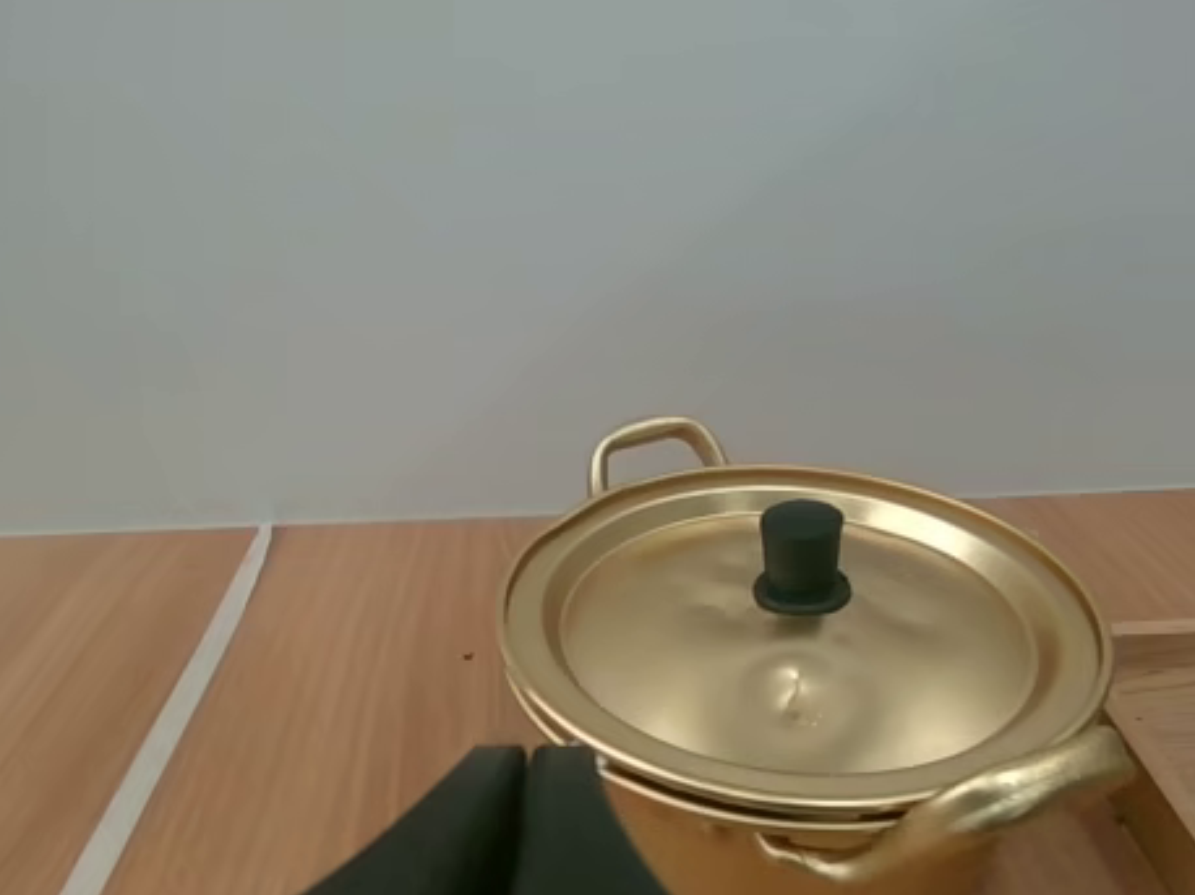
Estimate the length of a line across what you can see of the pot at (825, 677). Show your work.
True size ≈ 18.7 cm
Opposite edges: (628, 426), (982, 875)
Apparent size = √((982 − 628)² + (875 − 426)²) = 572 px
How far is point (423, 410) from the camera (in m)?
0.47
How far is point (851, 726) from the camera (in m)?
0.25
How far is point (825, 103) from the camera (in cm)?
41.3
